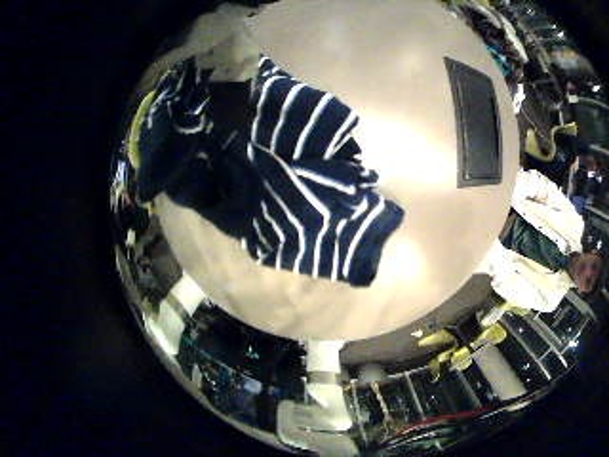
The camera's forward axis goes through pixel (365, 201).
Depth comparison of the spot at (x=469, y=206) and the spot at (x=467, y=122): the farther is the spot at (x=469, y=206).
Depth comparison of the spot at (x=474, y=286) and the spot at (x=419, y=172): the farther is the spot at (x=474, y=286).
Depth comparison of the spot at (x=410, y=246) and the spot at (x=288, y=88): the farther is the spot at (x=410, y=246).
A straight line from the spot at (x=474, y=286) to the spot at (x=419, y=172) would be 225 centimetres long.
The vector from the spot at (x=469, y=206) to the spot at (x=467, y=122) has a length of 14 centimetres.
